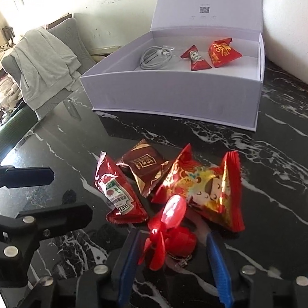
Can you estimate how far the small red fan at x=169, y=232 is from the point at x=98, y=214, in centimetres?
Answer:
7.7 centimetres.
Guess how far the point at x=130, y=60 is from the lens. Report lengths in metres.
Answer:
0.311 metres.
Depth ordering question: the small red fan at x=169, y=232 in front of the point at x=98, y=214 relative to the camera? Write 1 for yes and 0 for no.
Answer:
1
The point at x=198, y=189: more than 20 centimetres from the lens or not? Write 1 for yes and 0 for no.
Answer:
0
